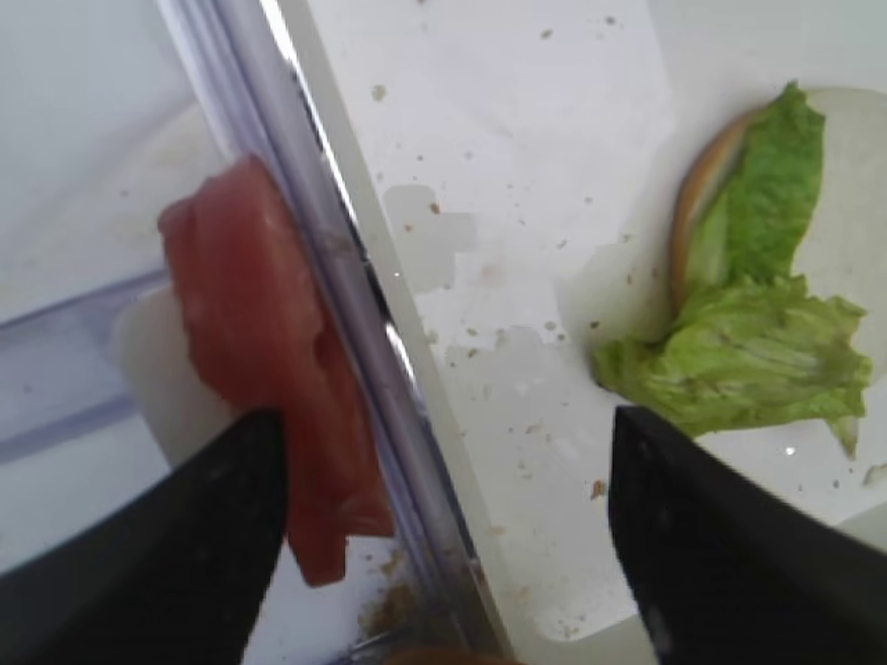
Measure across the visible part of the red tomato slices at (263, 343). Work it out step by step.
Real span ≈ 7.8 cm
Opposite edges: (200, 189), (346, 544)
Span in pixels = √((346 - 200)² + (544 - 189)²) = 384 px
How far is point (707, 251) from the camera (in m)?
0.18
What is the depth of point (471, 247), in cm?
18.9
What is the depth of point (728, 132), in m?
0.19
